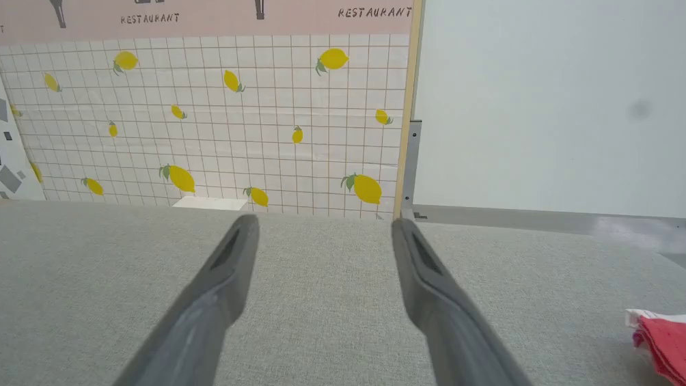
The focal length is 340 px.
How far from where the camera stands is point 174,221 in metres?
0.461

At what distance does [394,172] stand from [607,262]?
1.921ft

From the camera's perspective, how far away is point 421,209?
1195 mm

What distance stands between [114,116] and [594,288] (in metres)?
1.171

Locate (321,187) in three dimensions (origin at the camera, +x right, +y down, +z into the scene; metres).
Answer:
(-0.062, -0.015, 0.997)

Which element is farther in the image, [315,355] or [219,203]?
[219,203]

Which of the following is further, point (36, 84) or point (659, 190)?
point (659, 190)

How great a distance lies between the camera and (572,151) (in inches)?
42.34

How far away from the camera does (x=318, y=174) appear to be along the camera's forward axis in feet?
3.220

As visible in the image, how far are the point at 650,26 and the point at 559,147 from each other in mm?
373

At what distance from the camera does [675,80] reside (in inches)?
38.40

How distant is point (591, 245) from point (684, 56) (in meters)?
0.905

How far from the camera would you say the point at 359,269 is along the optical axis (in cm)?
36.5

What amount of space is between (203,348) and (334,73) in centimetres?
87.1

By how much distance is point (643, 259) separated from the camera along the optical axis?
16.69 inches

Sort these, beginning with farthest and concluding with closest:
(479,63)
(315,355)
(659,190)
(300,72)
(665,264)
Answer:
(659,190)
(479,63)
(300,72)
(665,264)
(315,355)

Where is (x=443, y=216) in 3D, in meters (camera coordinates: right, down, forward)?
(0.344, 0.081, 1.199)

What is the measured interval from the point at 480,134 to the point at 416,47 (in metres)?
0.384

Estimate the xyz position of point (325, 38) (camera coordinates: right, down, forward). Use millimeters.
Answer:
(-43, -384, 840)

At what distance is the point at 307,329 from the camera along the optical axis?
28.4 cm

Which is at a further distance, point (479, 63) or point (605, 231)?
point (605, 231)

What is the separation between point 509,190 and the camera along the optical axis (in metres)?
1.141

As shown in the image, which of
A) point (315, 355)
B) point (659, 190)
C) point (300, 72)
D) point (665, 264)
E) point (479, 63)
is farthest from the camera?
point (659, 190)
